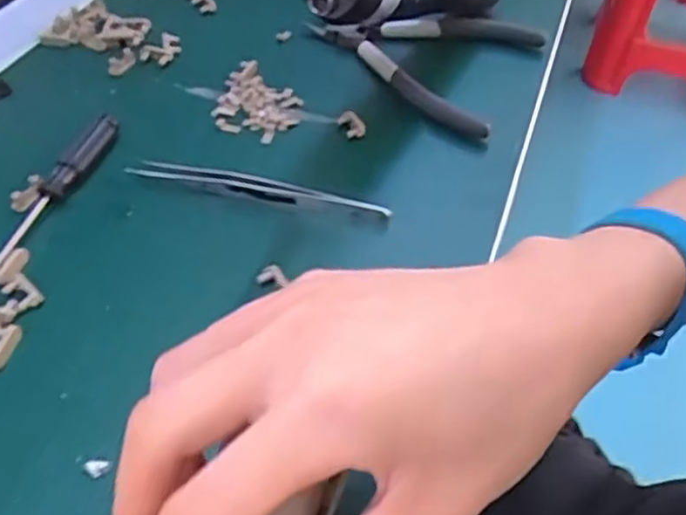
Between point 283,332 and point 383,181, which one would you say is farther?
point 383,181

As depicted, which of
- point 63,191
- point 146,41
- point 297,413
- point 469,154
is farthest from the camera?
point 146,41

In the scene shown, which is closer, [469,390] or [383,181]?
[469,390]

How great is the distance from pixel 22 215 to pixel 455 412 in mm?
244

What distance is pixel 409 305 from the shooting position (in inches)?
7.55

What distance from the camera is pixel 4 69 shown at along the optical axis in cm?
40.4

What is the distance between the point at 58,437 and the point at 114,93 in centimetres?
20.4

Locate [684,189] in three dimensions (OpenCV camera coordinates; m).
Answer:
(0.157, -0.031, 0.308)

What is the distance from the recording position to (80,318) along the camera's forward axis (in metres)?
0.304

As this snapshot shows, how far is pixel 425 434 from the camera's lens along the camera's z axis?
17.6 cm

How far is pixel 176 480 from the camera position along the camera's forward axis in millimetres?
187

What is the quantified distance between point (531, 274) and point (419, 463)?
2.76 inches

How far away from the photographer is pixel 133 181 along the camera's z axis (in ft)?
1.145

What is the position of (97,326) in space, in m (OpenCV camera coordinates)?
(-0.103, 0.029, 0.303)

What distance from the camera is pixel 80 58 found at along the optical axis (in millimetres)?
417

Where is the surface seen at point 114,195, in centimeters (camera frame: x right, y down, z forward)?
(-11.0, -3.1, 34.5)

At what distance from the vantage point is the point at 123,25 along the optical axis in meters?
0.427

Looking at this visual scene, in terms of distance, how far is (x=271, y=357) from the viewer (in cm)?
18.0

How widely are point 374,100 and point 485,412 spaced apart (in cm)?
25.8

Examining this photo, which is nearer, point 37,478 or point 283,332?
point 283,332

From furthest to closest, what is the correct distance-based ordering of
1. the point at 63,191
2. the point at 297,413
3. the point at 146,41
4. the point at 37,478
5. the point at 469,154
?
the point at 146,41 > the point at 469,154 > the point at 63,191 > the point at 37,478 > the point at 297,413

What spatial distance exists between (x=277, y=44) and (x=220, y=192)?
138mm

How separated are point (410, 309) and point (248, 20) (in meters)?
0.320
